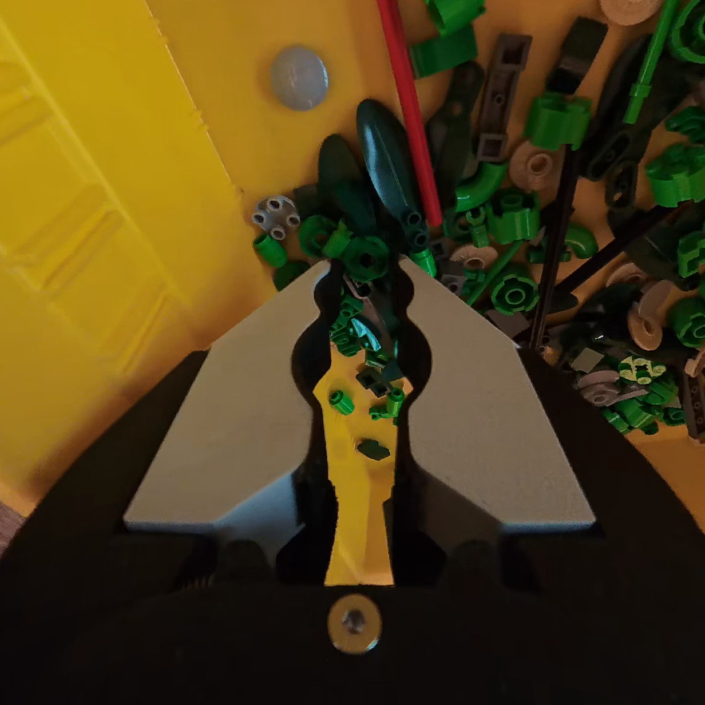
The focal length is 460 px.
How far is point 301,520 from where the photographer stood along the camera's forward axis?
0.255 ft

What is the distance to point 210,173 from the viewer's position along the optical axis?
13.1cm

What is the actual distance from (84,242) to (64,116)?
24mm

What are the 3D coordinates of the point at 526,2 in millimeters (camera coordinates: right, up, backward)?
(43, 87, -103)

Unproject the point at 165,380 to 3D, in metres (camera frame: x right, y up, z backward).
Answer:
(-0.036, -0.005, -0.091)

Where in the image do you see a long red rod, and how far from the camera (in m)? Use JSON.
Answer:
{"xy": [384, 3], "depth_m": 0.100}

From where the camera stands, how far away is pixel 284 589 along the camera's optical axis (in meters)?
0.057

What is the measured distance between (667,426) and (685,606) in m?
0.201

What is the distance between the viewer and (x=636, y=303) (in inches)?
6.26

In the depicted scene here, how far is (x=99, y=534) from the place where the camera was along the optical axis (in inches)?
2.66

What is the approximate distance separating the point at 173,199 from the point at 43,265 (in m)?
0.042

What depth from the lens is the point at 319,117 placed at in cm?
12.6

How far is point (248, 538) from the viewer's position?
71 millimetres

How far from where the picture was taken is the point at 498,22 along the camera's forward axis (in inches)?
4.20

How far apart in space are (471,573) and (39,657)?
0.050m
